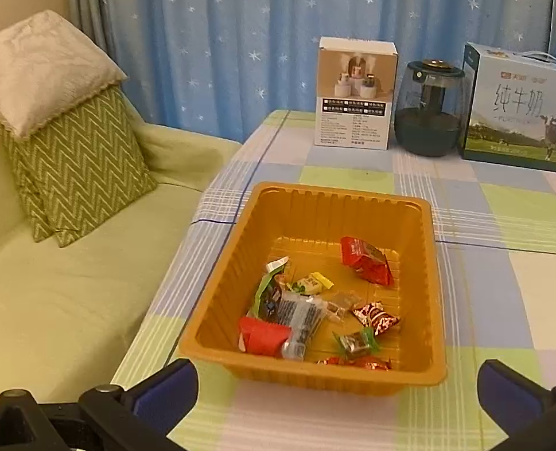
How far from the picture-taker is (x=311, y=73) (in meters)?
1.108

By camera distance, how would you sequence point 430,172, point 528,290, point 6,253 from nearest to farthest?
point 528,290 → point 430,172 → point 6,253

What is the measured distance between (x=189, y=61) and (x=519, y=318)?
1.212 metres

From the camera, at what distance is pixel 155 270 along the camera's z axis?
3.379 feet

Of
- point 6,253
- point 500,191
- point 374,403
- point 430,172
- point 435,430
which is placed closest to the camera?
point 435,430

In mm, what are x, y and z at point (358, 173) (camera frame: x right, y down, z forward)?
(128, -85, 685)

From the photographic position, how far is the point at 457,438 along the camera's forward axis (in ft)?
1.016

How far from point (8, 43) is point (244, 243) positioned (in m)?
1.084

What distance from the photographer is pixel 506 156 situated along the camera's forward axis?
2.315ft

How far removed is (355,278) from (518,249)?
0.237 m

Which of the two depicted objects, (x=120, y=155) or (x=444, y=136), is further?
(x=120, y=155)

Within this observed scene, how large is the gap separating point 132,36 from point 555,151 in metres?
1.313

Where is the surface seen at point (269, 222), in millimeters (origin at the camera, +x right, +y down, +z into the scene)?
(-11, -4, 531)

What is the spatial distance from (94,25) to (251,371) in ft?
4.696

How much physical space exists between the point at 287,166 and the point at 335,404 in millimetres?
439

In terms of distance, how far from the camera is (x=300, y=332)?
1.282ft

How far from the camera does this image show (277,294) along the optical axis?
0.435m

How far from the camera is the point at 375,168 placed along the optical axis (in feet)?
2.290

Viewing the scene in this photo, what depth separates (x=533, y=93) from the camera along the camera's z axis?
63.1cm

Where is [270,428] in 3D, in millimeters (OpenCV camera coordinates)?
(-10, 171, 335)

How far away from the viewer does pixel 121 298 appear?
3.121 ft

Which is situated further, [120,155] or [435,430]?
[120,155]

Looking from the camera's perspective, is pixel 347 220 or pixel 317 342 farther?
pixel 347 220
